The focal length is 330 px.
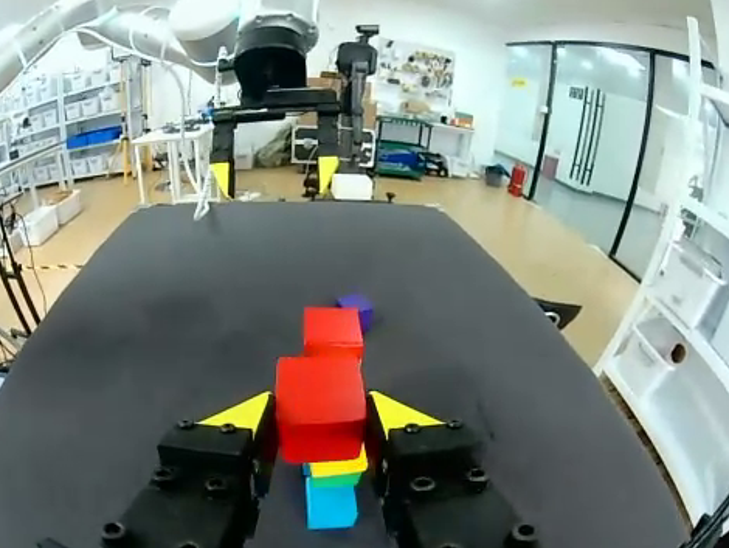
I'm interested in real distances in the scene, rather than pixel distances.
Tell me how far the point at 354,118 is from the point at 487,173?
9.489 ft

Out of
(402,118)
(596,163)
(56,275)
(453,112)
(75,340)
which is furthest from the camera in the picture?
(453,112)

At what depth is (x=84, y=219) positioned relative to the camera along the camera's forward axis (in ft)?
6.960

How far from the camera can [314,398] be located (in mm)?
100

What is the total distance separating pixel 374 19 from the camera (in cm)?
342.2

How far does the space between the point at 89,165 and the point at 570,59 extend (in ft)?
21.361

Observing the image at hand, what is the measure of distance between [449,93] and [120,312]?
496.0 centimetres

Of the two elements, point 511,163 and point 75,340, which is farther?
point 511,163

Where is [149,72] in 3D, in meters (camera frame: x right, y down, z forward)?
(-2.691, -2.658, 2.960)

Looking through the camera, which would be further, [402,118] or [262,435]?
[402,118]

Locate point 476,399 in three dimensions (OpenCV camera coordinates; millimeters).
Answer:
(109, 118, 283)

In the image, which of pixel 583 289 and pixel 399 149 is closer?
pixel 583 289

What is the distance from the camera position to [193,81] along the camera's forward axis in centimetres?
324.1

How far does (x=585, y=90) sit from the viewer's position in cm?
287.8

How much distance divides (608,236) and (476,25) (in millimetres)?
3488

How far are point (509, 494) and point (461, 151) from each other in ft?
16.627

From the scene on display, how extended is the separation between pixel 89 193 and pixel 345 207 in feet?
12.434

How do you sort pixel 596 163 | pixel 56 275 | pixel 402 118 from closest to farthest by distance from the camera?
pixel 56 275
pixel 596 163
pixel 402 118

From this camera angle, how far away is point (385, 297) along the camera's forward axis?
1.348 ft

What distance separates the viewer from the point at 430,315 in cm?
38.9

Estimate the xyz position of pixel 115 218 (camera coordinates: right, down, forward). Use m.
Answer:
(-2.113, -0.493, 2.189)

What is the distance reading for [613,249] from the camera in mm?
2865

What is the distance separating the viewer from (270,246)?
487mm
